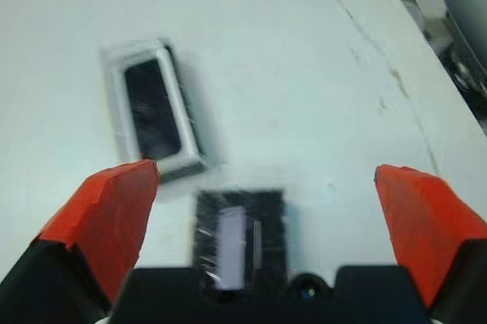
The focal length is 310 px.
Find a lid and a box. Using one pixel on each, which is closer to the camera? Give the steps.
Lid: at (239, 244), depth ≈ 16.6 cm
Box: at (156, 121), depth ≈ 19.8 cm
Compare the depths: 16.6 < 19.8
Closer: lid
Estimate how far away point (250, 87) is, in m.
0.23
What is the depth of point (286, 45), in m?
0.25
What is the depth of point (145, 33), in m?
0.25
